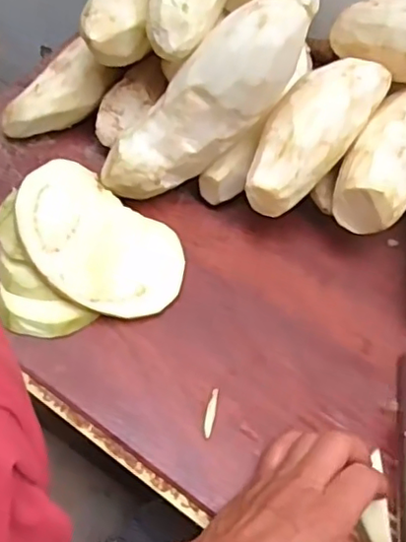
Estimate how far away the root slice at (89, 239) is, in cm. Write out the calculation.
Opposite edges: (17, 190), (172, 303)
True span ≈ 14.5 cm
Span in the image = √((172 − 17)² + (303 − 190)²) = 192 px
Focal length ≈ 620 px
Distance from the camera = focal length × true span / span in the image = 620 × 14.5 / 192 = 46.8 cm
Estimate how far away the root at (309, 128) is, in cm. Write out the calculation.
Opposite edges: (364, 60), (251, 208)
True span ≈ 14.3 cm
Span in the image = √((364 − 251)² + (208 − 60)²) = 186 px
Distance from the camera = focal length × true span / span in the image = 620 × 14.3 / 186 = 47.7 cm
